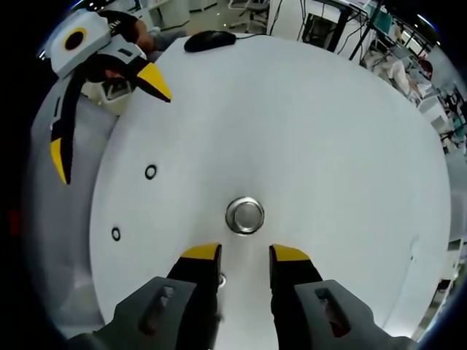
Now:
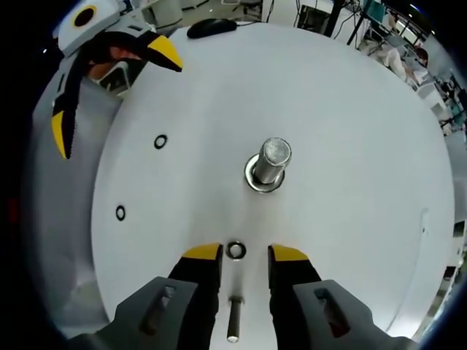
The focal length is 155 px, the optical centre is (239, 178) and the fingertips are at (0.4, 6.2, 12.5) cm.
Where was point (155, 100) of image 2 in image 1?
[148, 124]
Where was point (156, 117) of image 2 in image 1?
[148, 143]
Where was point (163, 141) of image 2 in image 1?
[153, 171]
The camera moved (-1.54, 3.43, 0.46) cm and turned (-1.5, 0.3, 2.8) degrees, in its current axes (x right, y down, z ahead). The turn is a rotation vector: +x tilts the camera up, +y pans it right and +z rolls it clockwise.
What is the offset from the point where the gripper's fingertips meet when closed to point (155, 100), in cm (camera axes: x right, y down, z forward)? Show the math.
Match in image 1: (148, 124)
Lens distortion: too large to triangulate
Estimated depth: about 17.5 cm
Right of the camera: about -11.8 cm
Down from the camera: about -11.1 cm
Offset = (right, down, depth) - fingertips = (-11.8, -11.1, 17.5) - (0.4, 6.2, 12.5) = (-12.2, -17.3, 5.0) cm
Between the fingers? no
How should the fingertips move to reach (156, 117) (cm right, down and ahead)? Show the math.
Match in image 1: (148, 143)
Lens distortion: too large to triangulate
Estimated depth: about 16.7 cm
Right of the camera: about -10.6 cm
Down from the camera: about -7.9 cm
Offset = (right, down, depth) - fingertips = (-10.6, -7.9, 16.7) - (0.4, 6.2, 12.5) = (-11.0, -14.1, 4.2) cm
Between the fingers? no
